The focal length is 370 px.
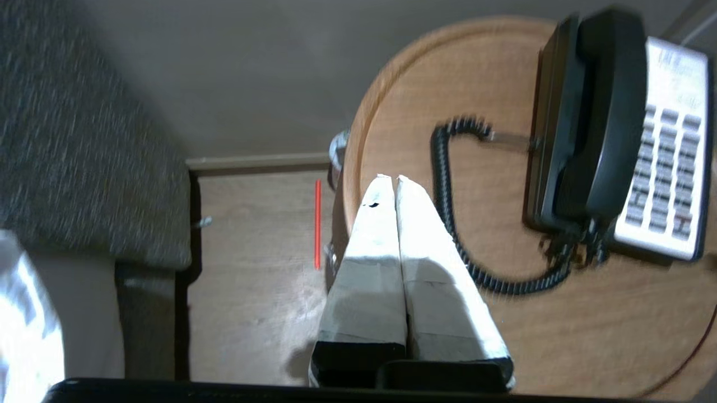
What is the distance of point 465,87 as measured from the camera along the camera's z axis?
35.5cm

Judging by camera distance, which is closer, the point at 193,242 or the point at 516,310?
the point at 516,310

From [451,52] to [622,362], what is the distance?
32.9cm

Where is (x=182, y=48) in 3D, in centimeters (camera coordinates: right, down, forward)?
(-24.7, -22.0, 49.4)

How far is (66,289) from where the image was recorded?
372mm

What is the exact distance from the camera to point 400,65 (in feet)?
1.15

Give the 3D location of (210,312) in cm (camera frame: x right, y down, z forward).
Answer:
(-34.1, 23.5, 81.3)

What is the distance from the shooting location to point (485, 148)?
345 millimetres

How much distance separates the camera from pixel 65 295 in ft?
1.21

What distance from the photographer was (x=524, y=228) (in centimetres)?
33.0

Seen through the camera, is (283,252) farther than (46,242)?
Yes

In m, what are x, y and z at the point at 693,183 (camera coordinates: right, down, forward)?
(0.294, -0.022, 0.319)

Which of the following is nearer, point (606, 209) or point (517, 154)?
point (606, 209)

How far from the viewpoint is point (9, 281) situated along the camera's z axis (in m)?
0.26

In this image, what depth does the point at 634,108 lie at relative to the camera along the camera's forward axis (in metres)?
0.28

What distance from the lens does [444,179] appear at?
1.049 feet

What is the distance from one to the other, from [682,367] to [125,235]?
1.986ft

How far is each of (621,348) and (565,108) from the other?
0.725ft

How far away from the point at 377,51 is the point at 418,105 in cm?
25.4

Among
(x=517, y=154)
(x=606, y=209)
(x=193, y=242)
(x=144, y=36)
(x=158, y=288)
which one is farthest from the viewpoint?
(x=193, y=242)

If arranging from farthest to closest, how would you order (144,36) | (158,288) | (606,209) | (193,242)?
(193,242) > (158,288) > (144,36) > (606,209)

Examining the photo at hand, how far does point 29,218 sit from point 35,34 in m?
0.17

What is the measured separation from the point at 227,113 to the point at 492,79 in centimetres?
49.1
